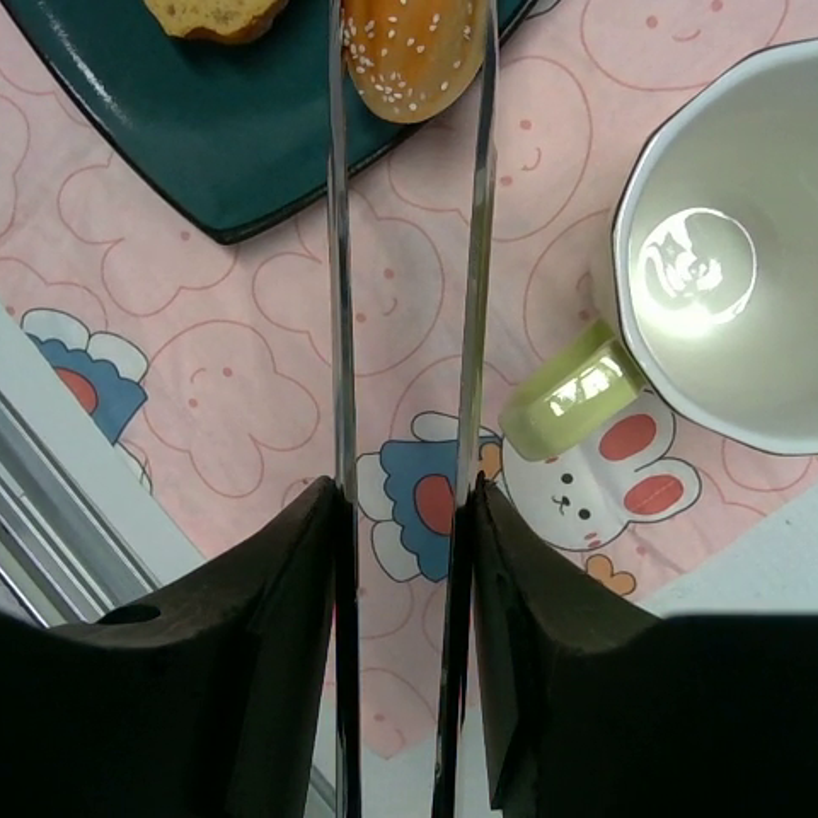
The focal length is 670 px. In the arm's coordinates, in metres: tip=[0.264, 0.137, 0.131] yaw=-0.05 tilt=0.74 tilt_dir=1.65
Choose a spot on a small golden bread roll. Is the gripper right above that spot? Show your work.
Small golden bread roll: at (413, 51)
Going straight down, the gripper lands at: (455, 416)
Offset right in the image ≈ -0.009 m
Offset up in the image ≈ 0.116 m
Image right, in the arm's axes = (cos(yaw), sin(yaw)) = (cos(-0.05), sin(-0.05)) = (0.999, -0.050)
Image up, in the arm's axes = (-sin(yaw), cos(yaw)) = (0.050, 0.999)
Move = offset right × image right + offset up × image up = -0.009 × (0.999, -0.050) + 0.116 × (0.050, 0.999) = (-0.003, 0.116) m
New position = tip + move = (0.264, 0.137) + (-0.003, 0.116) = (0.261, 0.253) m
Distance to move = √((-0.003)² + 0.116²) = 0.116 m
Lined up (within 0.02 m)? 0.116 ≥ 0.02, so no
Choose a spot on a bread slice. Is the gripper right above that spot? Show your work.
Bread slice: at (213, 26)
Going straight down, the gripper lands at: (455, 416)
Offset right in the image ≈ -0.078 m
Offset up in the image ≈ 0.133 m
Image right, in the arm's axes = (cos(yaw), sin(yaw)) = (cos(-0.05), sin(-0.05)) = (0.999, -0.050)
Image up, in the arm's axes = (-sin(yaw), cos(yaw)) = (0.050, 0.999)
Move = offset right × image right + offset up × image up = -0.078 × (0.999, -0.050) + 0.133 × (0.050, 0.999) = (-0.071, 0.137) m
New position = tip + move = (0.264, 0.137) + (-0.071, 0.137) = (0.193, 0.274) m
Distance to move = √((-0.071)² + 0.137²) = 0.154 m
Lined up (within 0.02 m)? 0.154 ≥ 0.02, so no
